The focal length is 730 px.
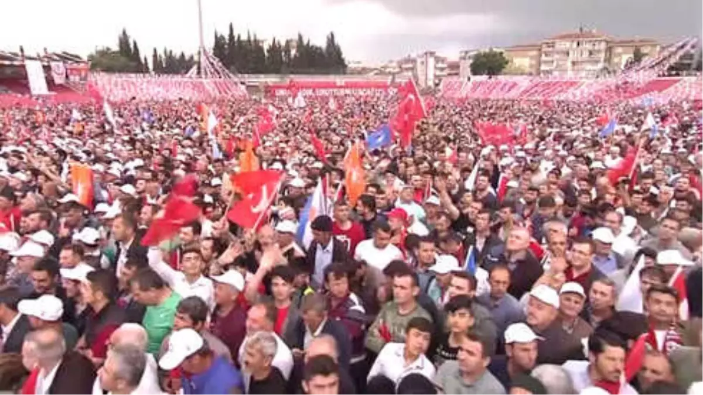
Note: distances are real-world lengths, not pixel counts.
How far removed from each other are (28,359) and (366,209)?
13.9 ft

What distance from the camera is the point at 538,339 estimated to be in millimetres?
4074

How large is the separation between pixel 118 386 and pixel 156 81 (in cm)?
4624

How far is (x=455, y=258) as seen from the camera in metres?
5.73

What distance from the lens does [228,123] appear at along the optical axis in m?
25.6

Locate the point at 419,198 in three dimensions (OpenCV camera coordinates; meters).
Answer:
(0.83, 0.01, 8.85)

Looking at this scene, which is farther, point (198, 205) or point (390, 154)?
point (390, 154)

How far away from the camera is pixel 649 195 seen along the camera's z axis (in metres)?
8.13

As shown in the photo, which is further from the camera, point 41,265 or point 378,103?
point 378,103

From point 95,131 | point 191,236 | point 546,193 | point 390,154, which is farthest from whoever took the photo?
point 95,131

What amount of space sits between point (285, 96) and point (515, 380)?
174 feet

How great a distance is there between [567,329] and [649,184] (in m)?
5.31

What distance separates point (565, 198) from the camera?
335 inches

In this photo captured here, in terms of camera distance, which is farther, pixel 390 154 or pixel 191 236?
pixel 390 154

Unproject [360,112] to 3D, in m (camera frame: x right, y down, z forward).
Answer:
(0.45, -4.26, 36.12)

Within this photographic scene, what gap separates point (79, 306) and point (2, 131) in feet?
59.6

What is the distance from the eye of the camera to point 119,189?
9.27 m

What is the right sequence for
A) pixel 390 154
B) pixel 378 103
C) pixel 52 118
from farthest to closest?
pixel 378 103, pixel 52 118, pixel 390 154

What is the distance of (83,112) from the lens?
32.1 metres

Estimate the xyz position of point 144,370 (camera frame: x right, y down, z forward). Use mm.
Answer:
(-967, 807, 3387)

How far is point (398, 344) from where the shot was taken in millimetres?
4062

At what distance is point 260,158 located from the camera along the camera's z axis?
13.4 metres

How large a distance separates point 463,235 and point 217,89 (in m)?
46.4
